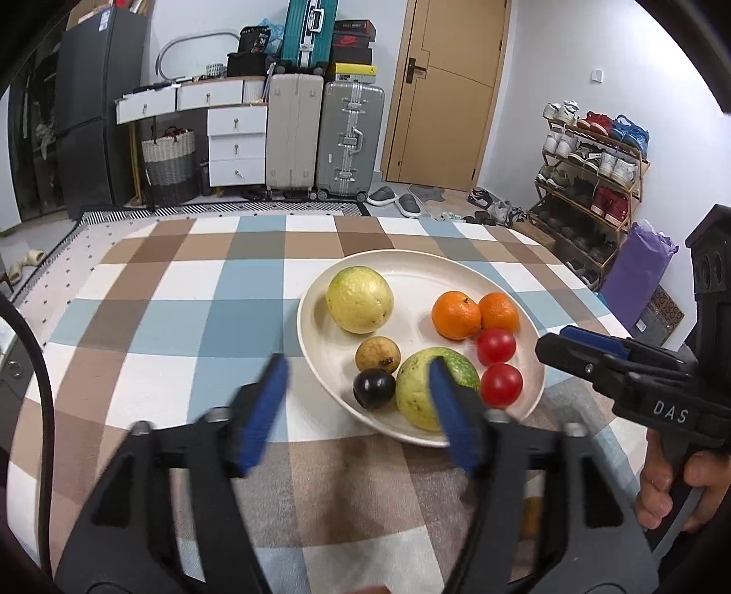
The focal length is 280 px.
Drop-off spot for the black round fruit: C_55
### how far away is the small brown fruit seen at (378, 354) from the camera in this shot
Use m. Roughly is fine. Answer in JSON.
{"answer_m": 0.18}

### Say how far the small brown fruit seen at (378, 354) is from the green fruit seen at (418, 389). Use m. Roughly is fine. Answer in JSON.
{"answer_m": 0.05}

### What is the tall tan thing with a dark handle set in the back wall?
It is a door.

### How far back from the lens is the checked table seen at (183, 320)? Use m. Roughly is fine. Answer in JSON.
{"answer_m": 0.21}

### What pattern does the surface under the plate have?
It has a checked pattern of brown, blue and white.

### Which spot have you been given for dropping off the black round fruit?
The drop-off spot for the black round fruit is C_55.

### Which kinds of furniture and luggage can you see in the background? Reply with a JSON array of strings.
["suitcases", "white drawers", "shoe rack"]

